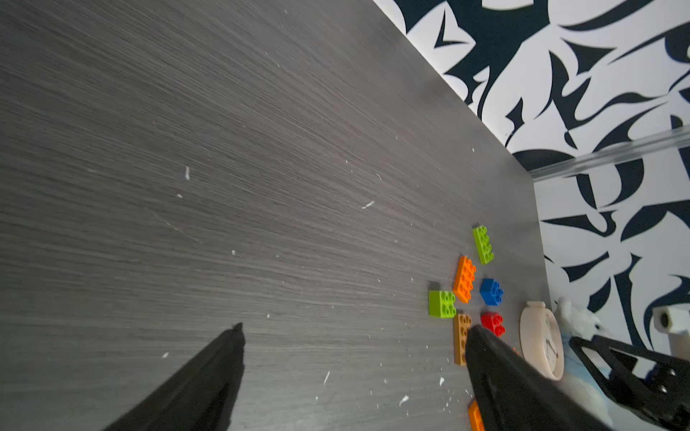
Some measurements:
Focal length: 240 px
From the lens, the spot at pixel 78,18 is about 16.8 centimeters away.
The spot at pixel 346,112 appears at a camera distance of 31.8 centimeters.
The camera's distance to the spot at pixel 520,240 comes out to 61.6 centimeters.
Looking through the camera, the spot at pixel 635,192 is about 66.6 centimeters away.
